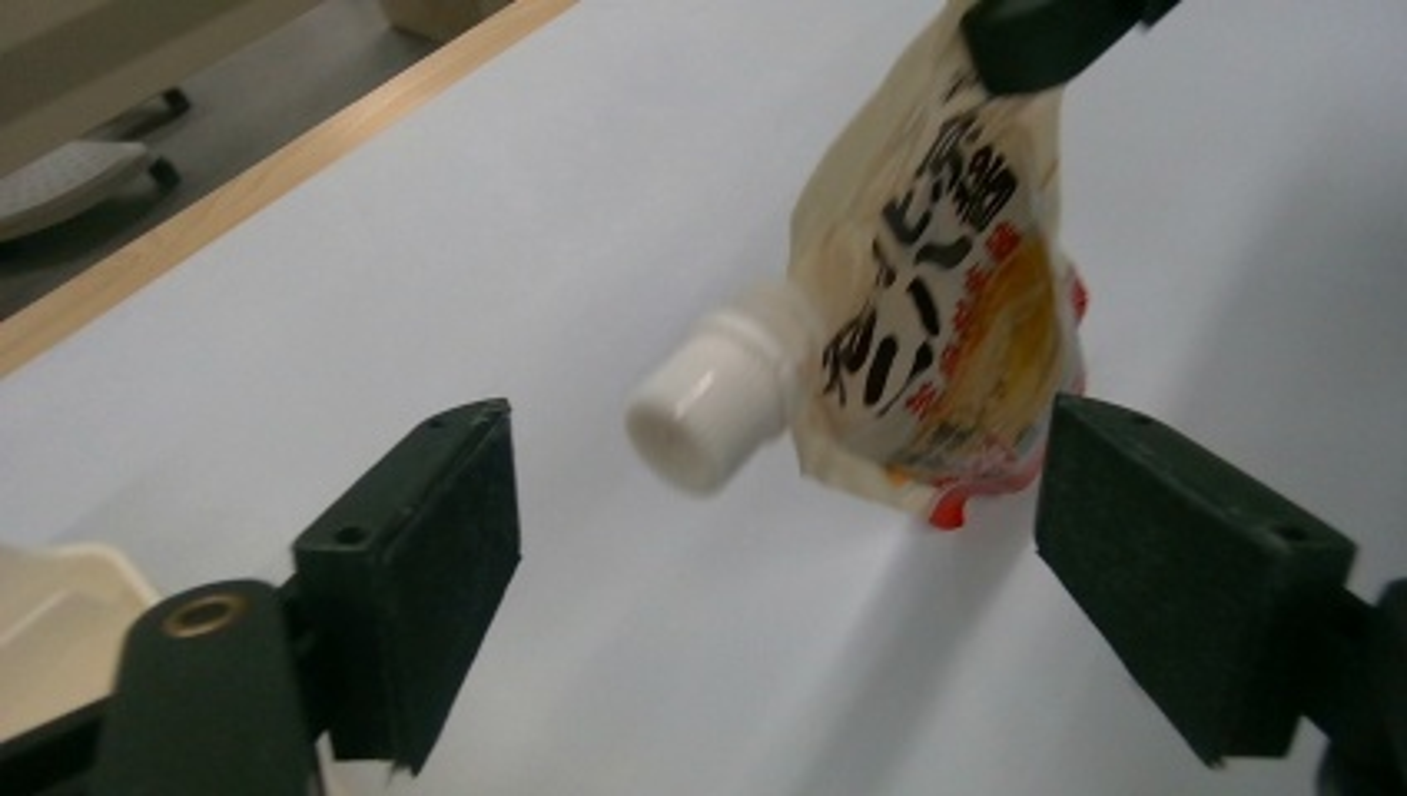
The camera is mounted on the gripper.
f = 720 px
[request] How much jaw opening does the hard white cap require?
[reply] 1.8 centimeters.
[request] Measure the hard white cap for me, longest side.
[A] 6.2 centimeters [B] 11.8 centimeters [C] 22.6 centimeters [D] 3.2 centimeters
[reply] [D]
